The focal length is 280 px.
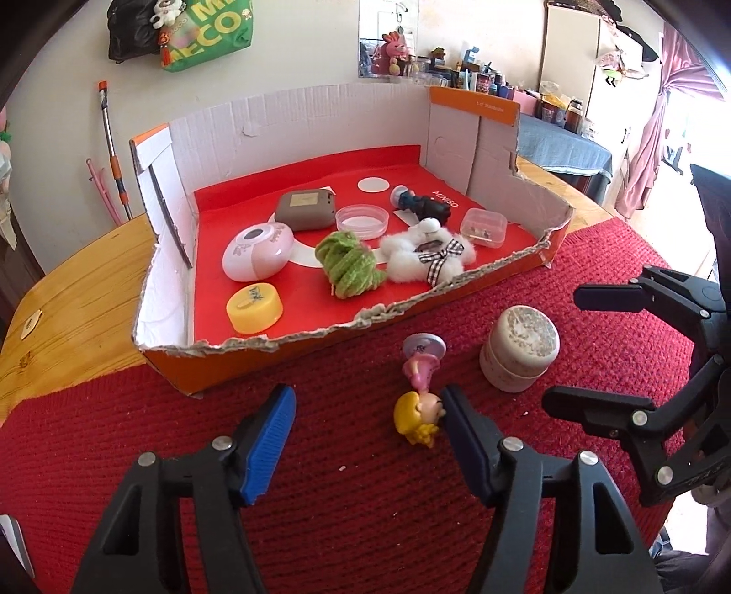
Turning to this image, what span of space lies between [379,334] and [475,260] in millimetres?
82

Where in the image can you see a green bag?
(205, 34)

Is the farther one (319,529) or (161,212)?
(161,212)

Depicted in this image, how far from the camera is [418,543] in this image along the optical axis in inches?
3.27

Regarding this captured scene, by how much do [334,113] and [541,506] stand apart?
1.118 feet

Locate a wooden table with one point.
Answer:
[77,273]

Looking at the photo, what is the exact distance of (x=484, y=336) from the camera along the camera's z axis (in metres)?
0.147

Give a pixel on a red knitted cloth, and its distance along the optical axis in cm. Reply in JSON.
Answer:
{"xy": [365, 525], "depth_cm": 8.9}

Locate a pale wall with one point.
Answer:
(283, 55)

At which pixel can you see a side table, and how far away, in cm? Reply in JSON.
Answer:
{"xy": [562, 146], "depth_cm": 74.7}

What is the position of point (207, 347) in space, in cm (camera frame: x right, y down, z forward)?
(-5.7, 1.1, 8.9)

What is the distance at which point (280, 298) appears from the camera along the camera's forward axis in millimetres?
158

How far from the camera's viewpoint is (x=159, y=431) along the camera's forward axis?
10.6 centimetres

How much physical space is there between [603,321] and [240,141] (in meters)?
0.345

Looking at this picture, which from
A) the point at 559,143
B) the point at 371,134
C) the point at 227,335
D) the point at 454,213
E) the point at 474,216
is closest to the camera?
the point at 227,335

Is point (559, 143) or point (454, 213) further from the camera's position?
point (559, 143)

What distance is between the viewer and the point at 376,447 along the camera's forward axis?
4.35 inches

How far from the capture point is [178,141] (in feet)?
0.563

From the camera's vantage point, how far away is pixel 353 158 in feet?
0.874

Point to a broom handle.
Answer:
(110, 145)

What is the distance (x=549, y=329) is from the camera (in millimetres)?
113

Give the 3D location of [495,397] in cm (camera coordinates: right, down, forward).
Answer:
(6.4, 4.0, 12.4)

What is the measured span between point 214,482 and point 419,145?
0.346 meters
